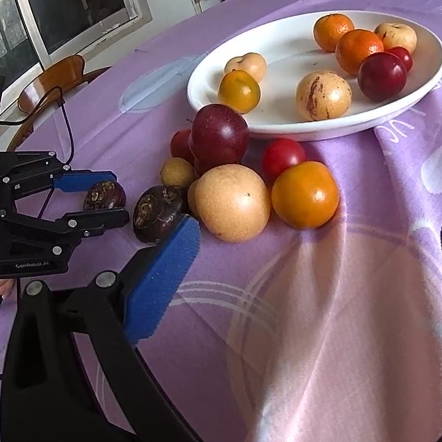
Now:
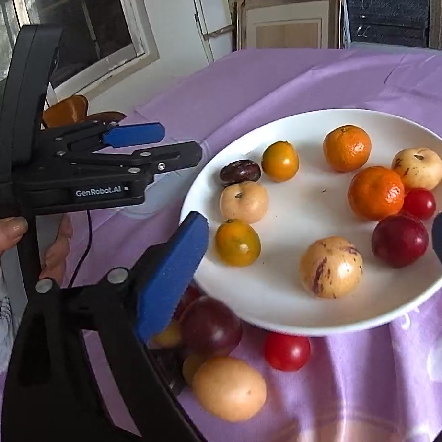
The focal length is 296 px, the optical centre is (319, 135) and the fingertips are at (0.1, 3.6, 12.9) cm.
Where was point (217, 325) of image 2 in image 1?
[223, 121]
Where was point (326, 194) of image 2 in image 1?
[318, 65]
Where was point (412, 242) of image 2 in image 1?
[392, 68]
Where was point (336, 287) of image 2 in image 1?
[329, 103]
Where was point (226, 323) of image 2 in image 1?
[232, 122]
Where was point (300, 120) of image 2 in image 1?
[292, 19]
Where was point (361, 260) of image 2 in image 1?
[349, 86]
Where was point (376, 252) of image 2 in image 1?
[363, 86]
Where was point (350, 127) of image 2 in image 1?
[335, 14]
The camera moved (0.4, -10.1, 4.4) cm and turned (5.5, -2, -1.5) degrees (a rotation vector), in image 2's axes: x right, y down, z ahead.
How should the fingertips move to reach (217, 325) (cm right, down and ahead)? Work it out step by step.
In image 1: (223, 121)
Lens distortion: too large to triangulate
Depth: about 12.8 cm
Right of the camera: about -5.5 cm
Down from the camera: about 10.2 cm
From the fingertips = (right, down, depth) - fingertips = (-5.5, 10.2, 12.8) - (0.1, 3.6, 12.9) = (-5.6, 6.6, -0.1) cm
Is that point where the fingertips would close? no
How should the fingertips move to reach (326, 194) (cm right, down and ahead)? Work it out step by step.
In image 1: (318, 65)
Lens distortion: small
With the camera's turn undone = (318, 65) rotated by (-5.5, 2, 1.5) degrees = (330, 95)
Parallax in y = 95 - 194 = -99 px
Pixels from centre = 95 - 135 = -40 px
Depth = (focal length * move down - pixels from centre * move ahead) / parallax = (296 * (-10.1) - (-40) * 4.4) / (-99) = (-2989.6 - (-176)) / (-99) = -2813.6 / (-99) = 28.4 cm
Right of the camera = (x - centre x) * depth / focal length = (326 - 319) * 28.4 / 296 = 0.7 cm
Down from the camera = (y - centre y) * depth / focal length = (194 - 135) * 28.4 / 296 = 5.7 cm
From the fingertips = (right, down, depth) - fingertips = (0.7, 5.7, 28.4) - (0.1, 3.6, 12.9) = (0.6, 2.1, 15.5) cm
Is that point where the fingertips would close? no
